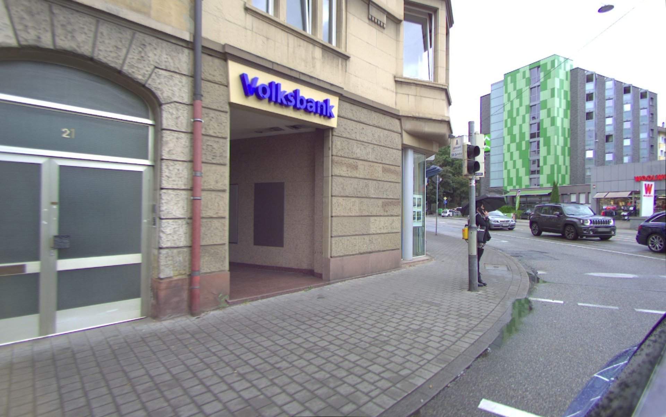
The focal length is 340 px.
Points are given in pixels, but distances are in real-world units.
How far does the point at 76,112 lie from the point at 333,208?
4.27 meters

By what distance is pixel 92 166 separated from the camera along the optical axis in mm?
4408

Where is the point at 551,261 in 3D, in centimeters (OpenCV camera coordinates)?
(632, 155, 978)

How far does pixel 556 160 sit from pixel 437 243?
147ft

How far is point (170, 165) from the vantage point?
4.67m

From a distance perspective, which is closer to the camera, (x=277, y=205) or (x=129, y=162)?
(x=129, y=162)

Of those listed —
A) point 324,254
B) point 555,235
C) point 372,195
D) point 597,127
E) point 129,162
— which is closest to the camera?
point 129,162

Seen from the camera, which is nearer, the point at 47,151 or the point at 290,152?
the point at 47,151

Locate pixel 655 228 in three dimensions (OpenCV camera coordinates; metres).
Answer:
(10.99, 0.78, 11.59)

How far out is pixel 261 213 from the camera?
26.2 ft

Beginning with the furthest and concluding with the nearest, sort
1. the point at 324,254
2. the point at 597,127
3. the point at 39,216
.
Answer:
the point at 597,127 → the point at 324,254 → the point at 39,216

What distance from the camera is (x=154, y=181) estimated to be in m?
4.76

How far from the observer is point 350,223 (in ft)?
23.2

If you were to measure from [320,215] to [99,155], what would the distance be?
3.90m

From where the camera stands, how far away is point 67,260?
414 cm

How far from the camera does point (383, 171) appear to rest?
7.88m

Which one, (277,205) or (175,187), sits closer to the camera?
(175,187)

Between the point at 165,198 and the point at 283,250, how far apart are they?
11.4ft

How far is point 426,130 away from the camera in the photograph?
8.60m

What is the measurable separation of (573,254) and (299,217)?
9.11 meters

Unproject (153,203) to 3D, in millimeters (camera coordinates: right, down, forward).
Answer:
(-2423, -8, 4774)

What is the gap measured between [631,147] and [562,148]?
15.3m

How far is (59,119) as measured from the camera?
13.3 ft
